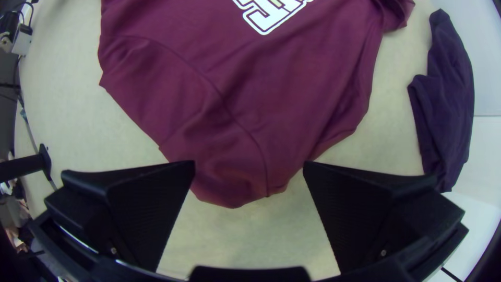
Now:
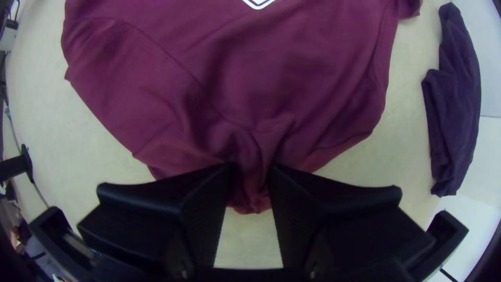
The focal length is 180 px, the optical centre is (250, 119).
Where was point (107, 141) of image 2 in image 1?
[139, 140]
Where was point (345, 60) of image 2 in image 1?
[332, 73]
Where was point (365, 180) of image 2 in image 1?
hidden
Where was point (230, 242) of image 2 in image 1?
[241, 225]
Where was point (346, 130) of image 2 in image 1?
[335, 128]
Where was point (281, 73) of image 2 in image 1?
[281, 85]
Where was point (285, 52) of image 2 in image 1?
[284, 69]
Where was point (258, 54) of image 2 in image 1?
[264, 71]
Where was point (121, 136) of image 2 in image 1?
[153, 135]
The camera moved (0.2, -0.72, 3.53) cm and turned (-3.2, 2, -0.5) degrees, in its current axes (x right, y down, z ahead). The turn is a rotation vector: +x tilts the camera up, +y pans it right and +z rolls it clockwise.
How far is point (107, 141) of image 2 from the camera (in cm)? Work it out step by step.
Same point in image 1: (139, 140)
Lens distortion: too large to triangulate
Depth ≈ 10.8 cm
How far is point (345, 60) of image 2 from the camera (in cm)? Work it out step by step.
Same point in image 1: (332, 73)
Lens distortion: too large to triangulate
Depth ≈ 11.0 cm
